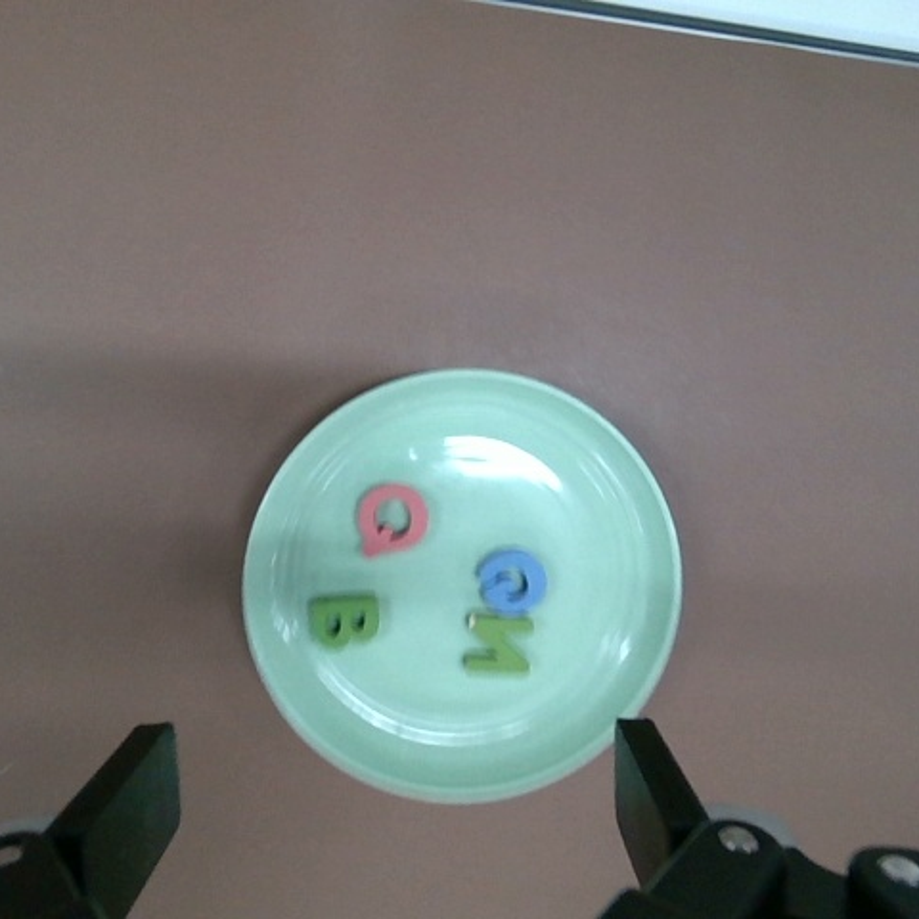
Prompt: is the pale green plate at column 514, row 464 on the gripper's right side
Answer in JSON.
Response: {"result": true}

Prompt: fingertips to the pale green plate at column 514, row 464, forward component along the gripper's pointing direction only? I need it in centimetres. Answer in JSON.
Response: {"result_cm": 19.0}

